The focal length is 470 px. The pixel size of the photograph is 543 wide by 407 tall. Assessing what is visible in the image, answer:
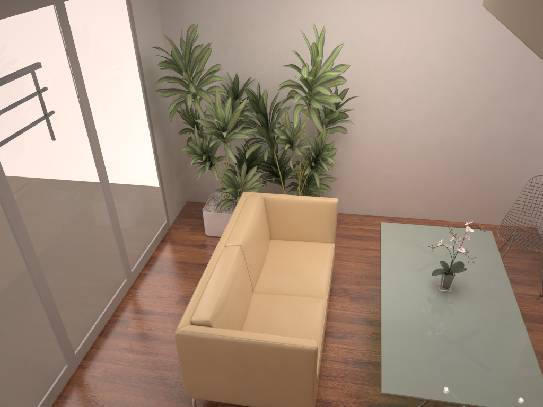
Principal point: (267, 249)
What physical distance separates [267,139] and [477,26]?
6.79 feet

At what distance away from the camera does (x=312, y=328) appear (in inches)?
131

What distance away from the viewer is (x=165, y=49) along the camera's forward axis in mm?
4698

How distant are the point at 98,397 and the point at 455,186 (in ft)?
13.0

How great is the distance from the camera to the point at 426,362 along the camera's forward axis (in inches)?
113

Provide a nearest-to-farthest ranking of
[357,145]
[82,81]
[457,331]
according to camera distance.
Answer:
[457,331] < [82,81] < [357,145]

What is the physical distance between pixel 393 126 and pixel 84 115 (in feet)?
9.58

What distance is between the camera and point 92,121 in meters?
3.52

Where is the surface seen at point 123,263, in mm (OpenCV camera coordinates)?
(-1301, 132, 4203)

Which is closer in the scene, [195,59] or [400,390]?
[400,390]

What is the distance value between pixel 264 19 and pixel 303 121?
1032mm

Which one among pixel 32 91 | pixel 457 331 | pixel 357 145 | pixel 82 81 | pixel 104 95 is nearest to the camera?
pixel 32 91

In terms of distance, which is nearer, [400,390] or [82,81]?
[400,390]

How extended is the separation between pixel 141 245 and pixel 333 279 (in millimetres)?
1880

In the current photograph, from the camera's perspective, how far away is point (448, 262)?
367 centimetres

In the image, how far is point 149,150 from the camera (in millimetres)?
4537

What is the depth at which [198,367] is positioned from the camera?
2.96 meters

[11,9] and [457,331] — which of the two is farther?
[457,331]

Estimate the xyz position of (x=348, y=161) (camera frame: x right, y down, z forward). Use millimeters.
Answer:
(865, -934, 5021)

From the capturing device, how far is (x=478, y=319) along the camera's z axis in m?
3.15

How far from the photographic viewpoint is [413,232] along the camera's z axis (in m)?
4.03

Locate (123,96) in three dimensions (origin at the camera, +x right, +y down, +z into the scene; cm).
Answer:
(-122, -129, 396)

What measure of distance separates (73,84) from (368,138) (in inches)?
113
